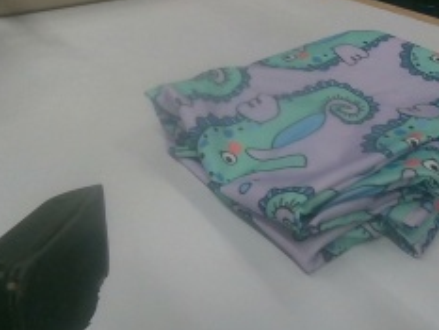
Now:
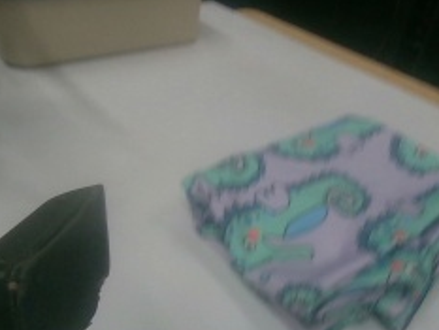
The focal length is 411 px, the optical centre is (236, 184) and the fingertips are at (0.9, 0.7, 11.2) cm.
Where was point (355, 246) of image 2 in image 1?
[359, 151]
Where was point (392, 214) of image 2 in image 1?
[406, 118]
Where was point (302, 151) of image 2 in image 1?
[294, 63]
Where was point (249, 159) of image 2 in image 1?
[231, 72]
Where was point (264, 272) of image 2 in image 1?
[244, 182]
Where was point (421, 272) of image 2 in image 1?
out of view
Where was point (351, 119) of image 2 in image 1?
[353, 33]
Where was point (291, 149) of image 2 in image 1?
[281, 62]
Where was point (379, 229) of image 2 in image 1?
[389, 133]
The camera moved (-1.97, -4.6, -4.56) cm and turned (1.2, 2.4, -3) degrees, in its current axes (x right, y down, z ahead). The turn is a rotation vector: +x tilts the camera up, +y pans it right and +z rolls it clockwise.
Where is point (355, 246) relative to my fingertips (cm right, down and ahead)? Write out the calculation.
Match in image 1: (359, 151)
Lens distortion: small
Corrected for the turn = (359, 151) rotated by (-1.2, -2.4, 3) degrees = (342, 166)
Disparity in y = 166 - 246 = -80 px
Pixels from centre = 166 - 184 = -18 px
Depth = (focal length · move down - pixels from centre · move ahead) / disparity = (411 · (-4.6) - (-18) · (-4.56)) / (-80) = (-1890.6 - 82.08) / (-80) = -1972.68 / (-80) = 24.7 cm
Right of the camera = (x - centre x) · depth / focal length = (355 - 236) · 24.7 / 411 = 7.2 cm
Down from the camera = (y - centre y) · depth / focal length = (246 - 184) · 24.7 / 411 = 3.7 cm
Offset = (right, down, depth) - fingertips = (7.2, 3.7, 24.7) - (0.9, 0.7, 11.2) = (6.3, 3.0, 13.5) cm
Between the fingers? no
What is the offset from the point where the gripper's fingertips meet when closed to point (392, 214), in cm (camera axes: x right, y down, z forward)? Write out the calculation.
Match in image 1: (406, 118)
Lens distortion: small
Corrected for the turn = (406, 118) rotated by (-1.2, -2.4, 3) degrees = (389, 136)
Disparity in y = 136 - 214 = -78 px
Pixels from centre = 136 - 184 = -48 px
Depth = (focal length · move down - pixels from centre · move ahead) / disparity = (411 · (-4.6) - (-48) · (-4.56)) / (-78) = (-1890.6 - 218.88) / (-78) = -2109.48 / (-78) = 27.0 cm
Right of the camera = (x - centre x) · depth / focal length = (392 - 236) · 27.0 / 411 = 10.2 cm
Down from the camera = (y - centre y) · depth / focal length = (214 - 184) · 27.0 / 411 = 2.0 cm
Offset = (right, down, depth) - fingertips = (10.2, 2.0, 27.0) - (0.9, 0.7, 11.2) = (9.3, 1.3, 15.8) cm
Between the fingers? no
